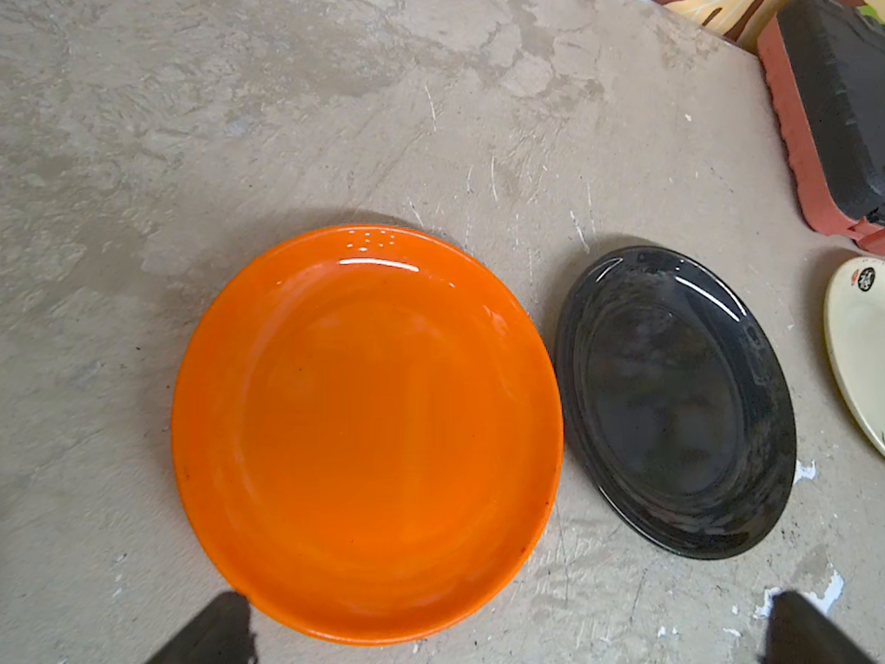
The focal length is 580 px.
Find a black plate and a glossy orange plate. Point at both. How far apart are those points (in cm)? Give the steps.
Black plate: pixel (666, 366), depth: about 30.4 cm
Glossy orange plate: pixel (366, 406), depth: about 23.4 cm
Offset across the image: about 13.9 cm
Depth offset = 30.4 - 23.4 = 7.0 cm
Straight-line distance = sqrt(offset across the image^2 + depth offset^2) = sqrt(13.9^2 + 7.0^2) = 15.6 cm
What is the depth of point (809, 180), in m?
0.43
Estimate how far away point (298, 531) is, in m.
0.21
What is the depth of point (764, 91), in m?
0.48
